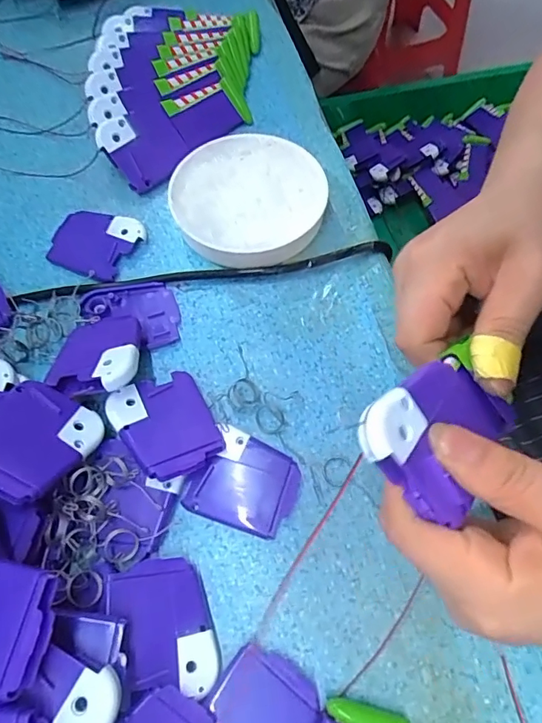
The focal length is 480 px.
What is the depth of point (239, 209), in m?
0.325
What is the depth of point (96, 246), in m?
0.333
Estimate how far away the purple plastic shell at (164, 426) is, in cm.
27.0
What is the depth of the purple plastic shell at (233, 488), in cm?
27.0
